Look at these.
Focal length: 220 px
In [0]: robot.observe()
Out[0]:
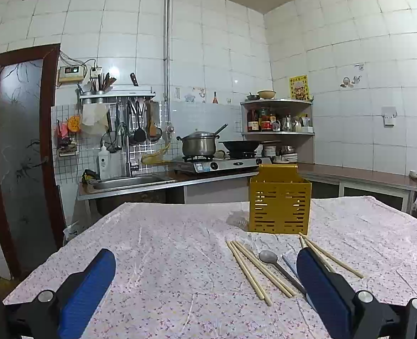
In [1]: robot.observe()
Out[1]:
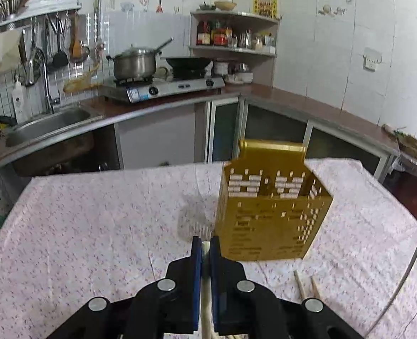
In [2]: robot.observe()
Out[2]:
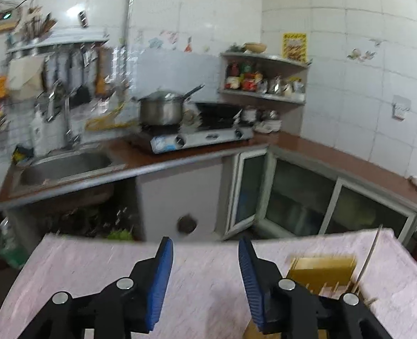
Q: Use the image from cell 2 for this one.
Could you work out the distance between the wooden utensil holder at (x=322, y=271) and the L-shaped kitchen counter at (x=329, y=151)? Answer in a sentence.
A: I get 148 centimeters.
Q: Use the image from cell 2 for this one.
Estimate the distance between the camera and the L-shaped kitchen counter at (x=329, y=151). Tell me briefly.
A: Roughly 147 centimeters from the viewpoint.
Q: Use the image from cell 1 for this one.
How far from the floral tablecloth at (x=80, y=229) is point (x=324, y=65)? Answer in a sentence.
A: The distance is about 188 centimeters.
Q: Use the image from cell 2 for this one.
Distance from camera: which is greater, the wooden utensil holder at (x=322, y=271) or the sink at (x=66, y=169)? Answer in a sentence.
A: It would be the sink.
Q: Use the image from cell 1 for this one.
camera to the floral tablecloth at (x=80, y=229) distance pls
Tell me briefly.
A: 34 centimeters from the camera.
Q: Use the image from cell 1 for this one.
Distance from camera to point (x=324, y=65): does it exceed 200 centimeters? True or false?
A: False
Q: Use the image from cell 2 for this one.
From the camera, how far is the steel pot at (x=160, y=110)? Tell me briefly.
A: Approximately 107 centimeters.
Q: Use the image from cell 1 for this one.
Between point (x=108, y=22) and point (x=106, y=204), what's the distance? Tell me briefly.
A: Best guess: 133 centimeters.
